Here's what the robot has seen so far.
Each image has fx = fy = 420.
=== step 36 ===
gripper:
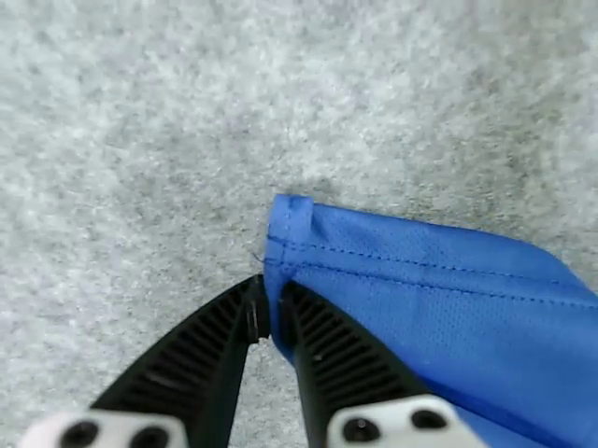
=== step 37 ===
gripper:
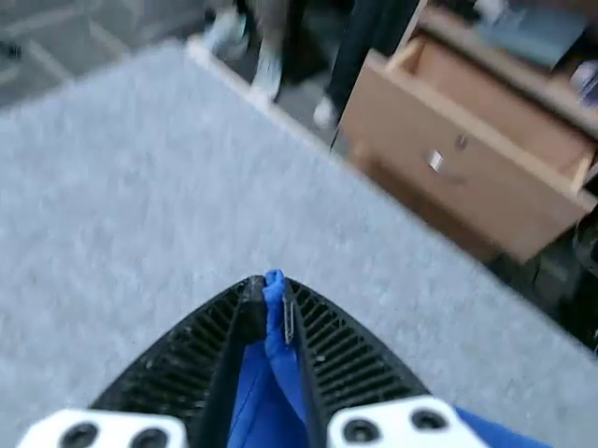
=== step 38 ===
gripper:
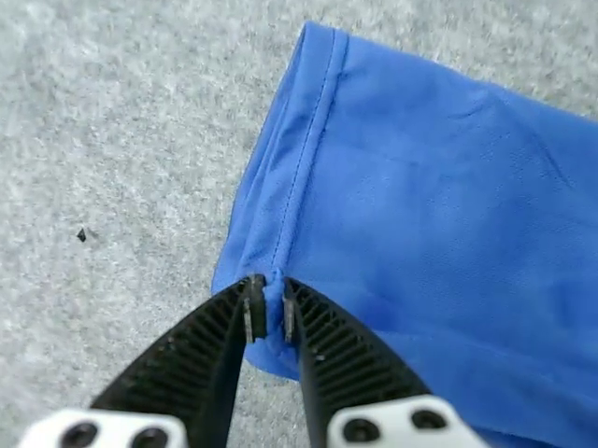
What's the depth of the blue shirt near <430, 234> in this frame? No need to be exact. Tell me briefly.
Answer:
172 millimetres from the camera.
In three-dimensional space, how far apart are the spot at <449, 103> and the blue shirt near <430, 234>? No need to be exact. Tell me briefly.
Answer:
Approximately 57 millimetres.
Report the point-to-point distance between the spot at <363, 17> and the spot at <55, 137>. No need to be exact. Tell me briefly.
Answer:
Roughly 151 millimetres.
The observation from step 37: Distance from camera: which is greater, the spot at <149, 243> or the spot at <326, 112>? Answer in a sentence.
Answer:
The spot at <326, 112> is more distant.
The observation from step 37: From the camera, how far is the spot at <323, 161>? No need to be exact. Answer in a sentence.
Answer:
The camera is 506 millimetres from the spot at <323, 161>.
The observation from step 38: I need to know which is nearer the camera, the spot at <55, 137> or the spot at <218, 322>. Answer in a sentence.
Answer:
Pretty sure it's the spot at <218, 322>.
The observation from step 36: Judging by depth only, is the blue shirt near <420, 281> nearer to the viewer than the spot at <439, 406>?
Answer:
No.
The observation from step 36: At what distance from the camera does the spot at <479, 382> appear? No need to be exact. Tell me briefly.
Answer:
Somewhere near 152 millimetres.
